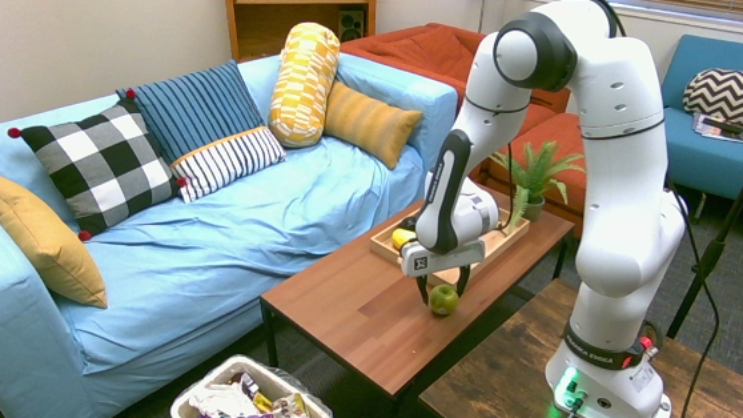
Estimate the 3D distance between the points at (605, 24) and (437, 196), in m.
0.385
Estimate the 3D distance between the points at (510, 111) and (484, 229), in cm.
25.6
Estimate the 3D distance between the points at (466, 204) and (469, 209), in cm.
1.3
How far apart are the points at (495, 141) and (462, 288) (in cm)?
45.7
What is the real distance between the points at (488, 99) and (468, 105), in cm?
4.8
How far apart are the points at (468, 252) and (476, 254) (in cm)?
2.3
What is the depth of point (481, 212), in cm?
104.2
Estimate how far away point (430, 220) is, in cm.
101.6
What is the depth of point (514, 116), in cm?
90.0
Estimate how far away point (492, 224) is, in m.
1.064
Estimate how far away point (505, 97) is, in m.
0.876
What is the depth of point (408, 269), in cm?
119.6
